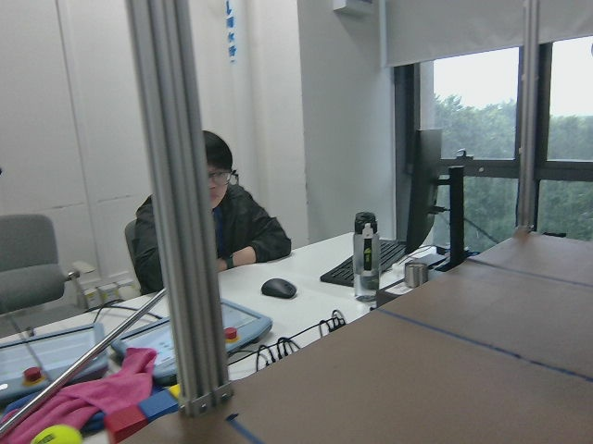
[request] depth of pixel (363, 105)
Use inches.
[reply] 110.3 inches
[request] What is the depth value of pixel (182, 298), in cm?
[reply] 51.9 centimeters
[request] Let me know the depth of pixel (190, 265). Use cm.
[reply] 51.8 centimeters
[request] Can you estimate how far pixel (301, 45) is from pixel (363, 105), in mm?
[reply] 637 millimeters
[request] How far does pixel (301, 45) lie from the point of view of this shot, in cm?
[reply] 235.8 centimeters
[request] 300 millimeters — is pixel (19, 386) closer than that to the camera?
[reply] No
